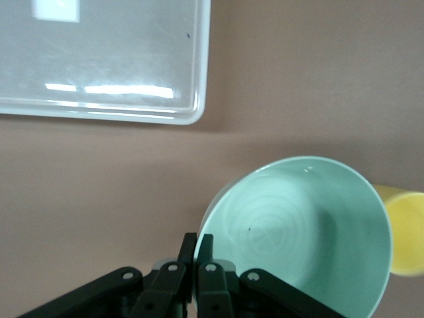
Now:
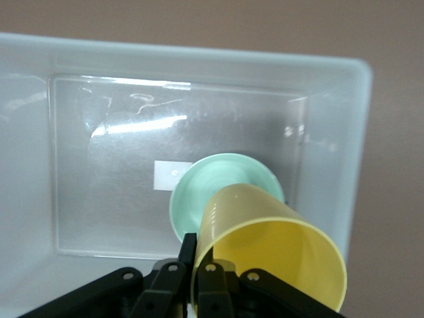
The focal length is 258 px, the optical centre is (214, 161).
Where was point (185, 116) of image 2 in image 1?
out of view
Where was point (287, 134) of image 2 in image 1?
out of view
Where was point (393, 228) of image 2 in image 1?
[318, 72]
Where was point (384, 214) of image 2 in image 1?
[306, 53]
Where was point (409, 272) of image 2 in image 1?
[339, 128]
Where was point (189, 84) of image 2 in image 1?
out of view
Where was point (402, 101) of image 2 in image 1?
out of view
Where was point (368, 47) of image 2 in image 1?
out of view
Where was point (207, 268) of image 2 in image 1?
on the gripper
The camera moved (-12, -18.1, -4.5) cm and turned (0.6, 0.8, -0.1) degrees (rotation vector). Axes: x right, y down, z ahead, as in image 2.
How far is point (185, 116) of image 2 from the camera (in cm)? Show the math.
In image 1: out of view, so can't triangulate
Depth ~ 30.0 cm
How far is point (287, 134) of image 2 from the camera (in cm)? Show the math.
In image 1: out of view, so can't triangulate
Depth ~ 30.7 cm
